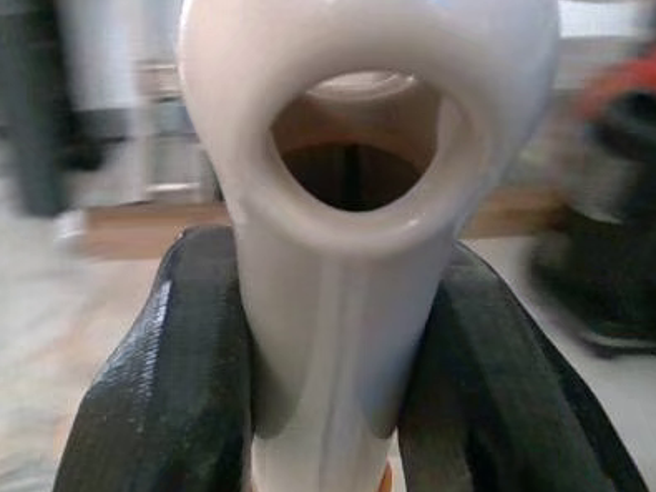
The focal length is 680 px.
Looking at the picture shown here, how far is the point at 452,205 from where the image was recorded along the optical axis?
6.1cm

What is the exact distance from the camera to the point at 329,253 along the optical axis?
2.40 inches

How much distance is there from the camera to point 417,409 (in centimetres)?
7.8

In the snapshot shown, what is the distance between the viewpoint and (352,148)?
71mm

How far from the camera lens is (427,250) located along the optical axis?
6.3cm

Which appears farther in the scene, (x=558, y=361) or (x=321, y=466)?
(x=321, y=466)

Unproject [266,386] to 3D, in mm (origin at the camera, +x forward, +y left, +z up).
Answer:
(80, 7, -16)

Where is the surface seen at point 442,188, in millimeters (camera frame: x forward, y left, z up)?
(61, -10, 5)

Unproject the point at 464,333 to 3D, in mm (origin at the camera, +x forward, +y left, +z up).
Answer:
(71, -14, -9)

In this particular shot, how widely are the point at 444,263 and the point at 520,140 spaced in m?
0.01

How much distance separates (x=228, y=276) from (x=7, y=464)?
107.1cm

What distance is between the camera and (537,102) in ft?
0.20

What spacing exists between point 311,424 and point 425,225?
34mm

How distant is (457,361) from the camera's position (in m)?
0.07

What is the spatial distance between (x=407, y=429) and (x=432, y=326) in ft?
0.05

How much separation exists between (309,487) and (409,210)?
2.06 inches

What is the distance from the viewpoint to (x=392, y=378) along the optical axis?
7.7 cm

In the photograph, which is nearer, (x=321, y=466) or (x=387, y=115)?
(x=387, y=115)

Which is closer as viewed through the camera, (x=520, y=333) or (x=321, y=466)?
(x=520, y=333)

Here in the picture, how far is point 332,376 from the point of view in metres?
0.07
